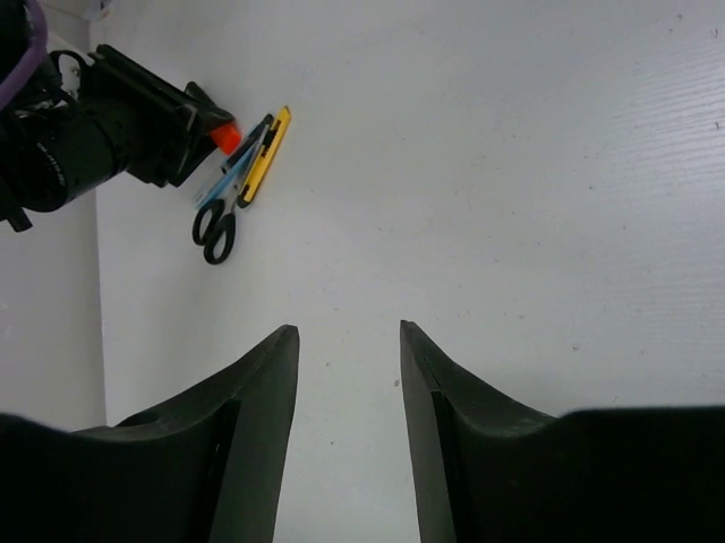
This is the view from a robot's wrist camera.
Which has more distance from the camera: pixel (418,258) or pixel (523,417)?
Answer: pixel (418,258)
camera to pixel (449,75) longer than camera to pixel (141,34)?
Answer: no
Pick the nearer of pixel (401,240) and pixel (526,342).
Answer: pixel (526,342)
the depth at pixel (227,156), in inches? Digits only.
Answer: 17.6
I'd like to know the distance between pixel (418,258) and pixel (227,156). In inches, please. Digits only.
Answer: 9.6
